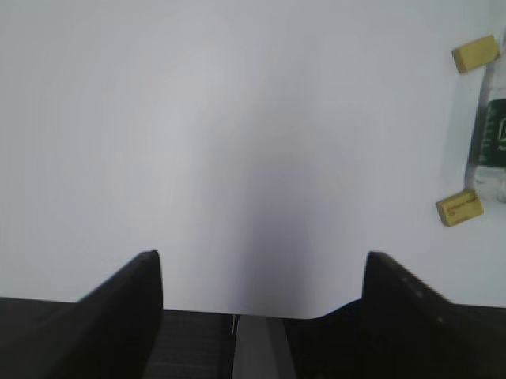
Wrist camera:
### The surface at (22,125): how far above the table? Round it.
0 in

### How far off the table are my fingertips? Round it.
8 in

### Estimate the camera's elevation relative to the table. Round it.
13 in

